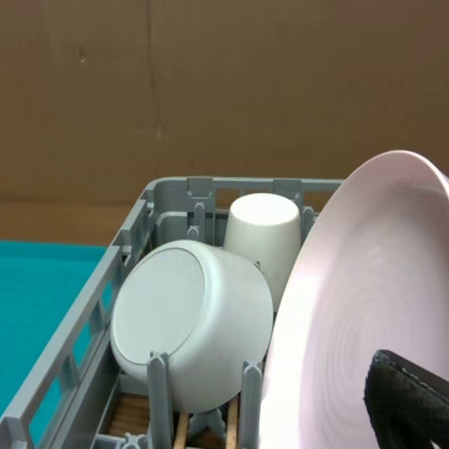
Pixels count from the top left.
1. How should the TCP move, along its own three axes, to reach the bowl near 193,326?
right: 1 centimetre / down: 8 centimetres / forward: 12 centimetres
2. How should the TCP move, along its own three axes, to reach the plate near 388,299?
right: 11 centimetres / down: 5 centimetres / forward: 11 centimetres
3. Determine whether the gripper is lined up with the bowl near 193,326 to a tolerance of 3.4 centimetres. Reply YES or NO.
NO
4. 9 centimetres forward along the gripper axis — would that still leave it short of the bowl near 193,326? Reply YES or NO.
YES
